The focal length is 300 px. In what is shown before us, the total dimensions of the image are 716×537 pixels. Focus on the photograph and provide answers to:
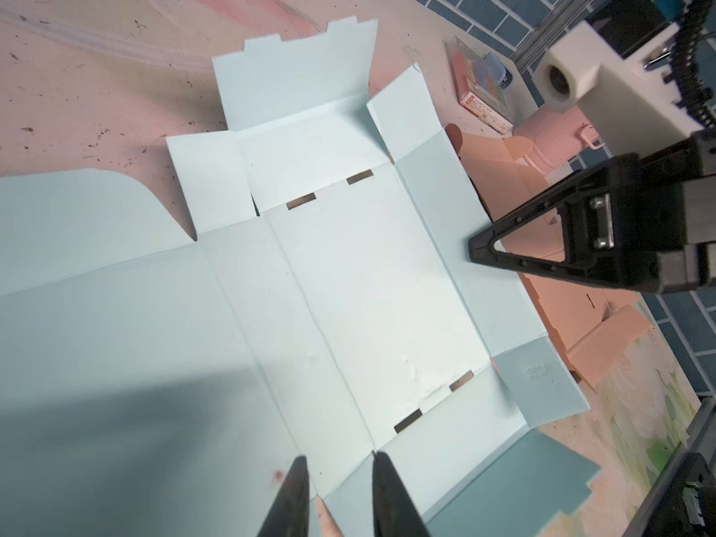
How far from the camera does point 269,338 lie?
0.529 ft

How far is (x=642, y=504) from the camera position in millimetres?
305

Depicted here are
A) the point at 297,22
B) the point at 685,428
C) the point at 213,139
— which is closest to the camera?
the point at 213,139

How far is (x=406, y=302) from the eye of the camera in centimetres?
20.4

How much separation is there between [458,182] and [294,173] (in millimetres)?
110

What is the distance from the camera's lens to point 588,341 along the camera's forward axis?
37.7cm

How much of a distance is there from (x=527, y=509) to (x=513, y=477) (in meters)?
0.02

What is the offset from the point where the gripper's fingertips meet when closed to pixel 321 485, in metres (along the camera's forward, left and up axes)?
(0.058, 0.012, -0.047)

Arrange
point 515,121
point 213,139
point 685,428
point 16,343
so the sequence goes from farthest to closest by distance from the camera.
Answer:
point 515,121 > point 685,428 > point 213,139 > point 16,343

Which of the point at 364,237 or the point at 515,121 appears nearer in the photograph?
the point at 364,237

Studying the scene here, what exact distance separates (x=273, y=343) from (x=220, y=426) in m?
0.04

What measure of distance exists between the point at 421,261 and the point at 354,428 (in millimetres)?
112

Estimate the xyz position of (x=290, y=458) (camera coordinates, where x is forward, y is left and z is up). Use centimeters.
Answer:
(14.5, 3.5, -9.0)

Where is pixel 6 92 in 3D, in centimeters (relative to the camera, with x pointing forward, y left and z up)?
(15.0, 18.0, 8.4)

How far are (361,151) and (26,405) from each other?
8.40 inches

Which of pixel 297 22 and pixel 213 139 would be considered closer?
pixel 213 139

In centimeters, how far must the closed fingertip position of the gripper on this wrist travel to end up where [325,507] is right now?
7.9

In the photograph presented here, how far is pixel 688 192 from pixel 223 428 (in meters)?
0.23

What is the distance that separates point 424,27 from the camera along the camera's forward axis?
517 mm

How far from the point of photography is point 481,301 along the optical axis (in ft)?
0.70

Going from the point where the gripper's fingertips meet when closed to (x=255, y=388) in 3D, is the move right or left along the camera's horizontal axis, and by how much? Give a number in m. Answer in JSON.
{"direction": "left", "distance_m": 0.047}

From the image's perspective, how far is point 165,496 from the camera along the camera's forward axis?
0.374 feet

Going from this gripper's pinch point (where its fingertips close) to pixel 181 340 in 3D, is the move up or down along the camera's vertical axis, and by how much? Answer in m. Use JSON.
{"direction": "up", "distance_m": 0.025}

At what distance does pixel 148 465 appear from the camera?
11.5 centimetres

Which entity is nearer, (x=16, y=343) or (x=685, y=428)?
(x=16, y=343)

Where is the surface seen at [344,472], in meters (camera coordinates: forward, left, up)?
(0.155, 0.007, -0.103)

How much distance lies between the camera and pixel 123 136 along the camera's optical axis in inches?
6.79
